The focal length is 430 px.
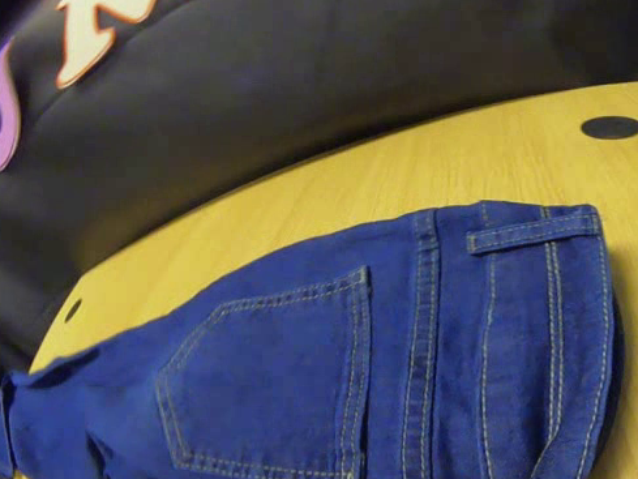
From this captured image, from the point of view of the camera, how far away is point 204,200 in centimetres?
67.3

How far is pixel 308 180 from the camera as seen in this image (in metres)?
0.525

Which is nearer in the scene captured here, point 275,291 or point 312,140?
point 275,291

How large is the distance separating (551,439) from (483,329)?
6.0 centimetres

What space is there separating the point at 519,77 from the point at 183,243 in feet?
1.655

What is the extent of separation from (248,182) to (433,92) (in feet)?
0.982

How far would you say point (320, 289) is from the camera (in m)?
0.229

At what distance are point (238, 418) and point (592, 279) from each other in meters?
0.185

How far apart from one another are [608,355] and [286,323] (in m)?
0.161

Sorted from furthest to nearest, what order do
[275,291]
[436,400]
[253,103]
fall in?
[253,103] > [275,291] > [436,400]

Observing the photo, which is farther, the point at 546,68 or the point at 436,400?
the point at 546,68

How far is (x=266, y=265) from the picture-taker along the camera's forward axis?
27.3 cm

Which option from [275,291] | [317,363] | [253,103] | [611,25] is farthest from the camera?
[253,103]

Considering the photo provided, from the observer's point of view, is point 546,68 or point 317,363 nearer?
point 317,363

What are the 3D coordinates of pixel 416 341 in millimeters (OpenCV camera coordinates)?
(41, 49, 173)

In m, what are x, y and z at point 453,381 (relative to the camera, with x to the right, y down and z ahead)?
(0.050, 0.063, 0.149)

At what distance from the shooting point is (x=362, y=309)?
0.202 meters

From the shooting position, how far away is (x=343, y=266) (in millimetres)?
230

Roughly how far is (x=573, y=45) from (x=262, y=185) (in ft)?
1.490

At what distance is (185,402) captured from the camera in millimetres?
221

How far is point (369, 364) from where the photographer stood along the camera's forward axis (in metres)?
0.177

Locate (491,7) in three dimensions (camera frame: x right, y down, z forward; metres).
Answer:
(0.158, -0.337, 0.426)

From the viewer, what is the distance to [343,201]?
0.423 metres
